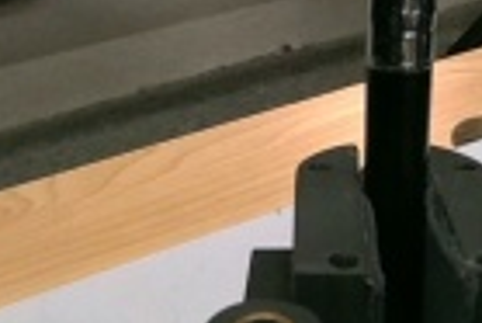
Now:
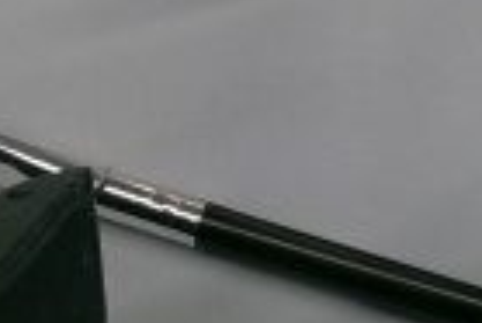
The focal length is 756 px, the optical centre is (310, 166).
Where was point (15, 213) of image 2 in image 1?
on the gripper
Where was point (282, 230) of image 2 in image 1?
out of view
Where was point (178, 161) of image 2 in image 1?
out of view
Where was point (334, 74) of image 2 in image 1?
out of view
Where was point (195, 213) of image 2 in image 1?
out of view
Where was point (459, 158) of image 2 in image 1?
out of view
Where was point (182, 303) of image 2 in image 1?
out of view
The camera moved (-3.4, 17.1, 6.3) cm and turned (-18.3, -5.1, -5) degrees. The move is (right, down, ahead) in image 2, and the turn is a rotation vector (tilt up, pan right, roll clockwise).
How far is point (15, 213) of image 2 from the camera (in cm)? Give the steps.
In image 1: it moves with the camera, so can't triangulate
Depth by eye ~ 8.4 cm
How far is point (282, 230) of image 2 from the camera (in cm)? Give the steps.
In image 1: out of view, so can't triangulate
Depth by eye ~ 12.3 cm
